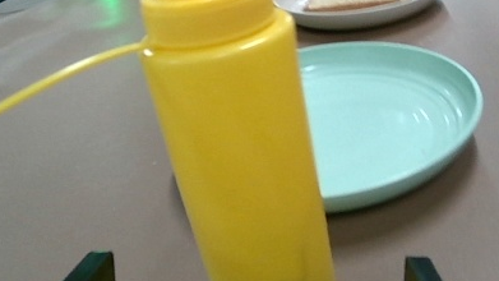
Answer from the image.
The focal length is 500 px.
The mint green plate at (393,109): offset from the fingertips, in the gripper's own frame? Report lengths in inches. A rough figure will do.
You'd move 3 inches right, 1 inch up and 7 inches forward.
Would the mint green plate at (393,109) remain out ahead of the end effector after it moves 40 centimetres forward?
no
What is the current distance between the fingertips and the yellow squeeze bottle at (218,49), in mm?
Around 79 millimetres, I'd say.
